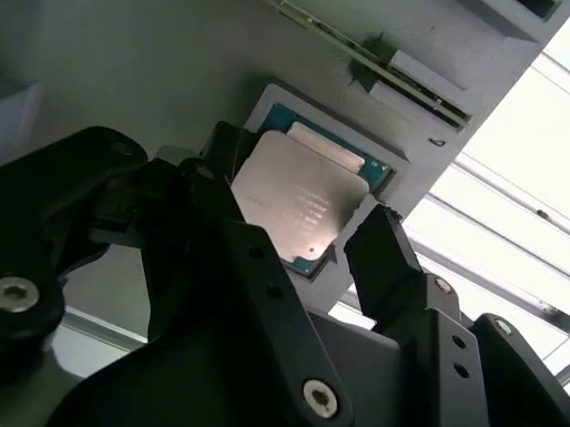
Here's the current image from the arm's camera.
- Where along the depth axis is the spot at pixel 268,348, counting from the camera? (Unit: centimetres)
- 6.5 centimeters
- Next, the distance between the spot at pixel 164,197 and the spot at pixel 0,379. (Unit: centimetres)
- 5.6 centimeters
- Which one is less deep in the scene, the spot at pixel 0,379 or the spot at pixel 468,11?
- The spot at pixel 0,379
- Guess how far the spot at pixel 164,197 is from the lens. (Unit: centimetres)
- 10.5 centimeters
- Straight-line distance, the spot at pixel 355,74 to the spot at pixel 268,348? (Unit: centimetres)
- 11.0 centimeters
- Tell me how far into the scene the spot at pixel 530,378 sits, measured from the camera. (Unit: centimetres)
- 9.6 centimeters
- Work out how far the spot at pixel 437,368 is from the camera's viewpoint. (Unit: centimetres)
- 8.1 centimeters
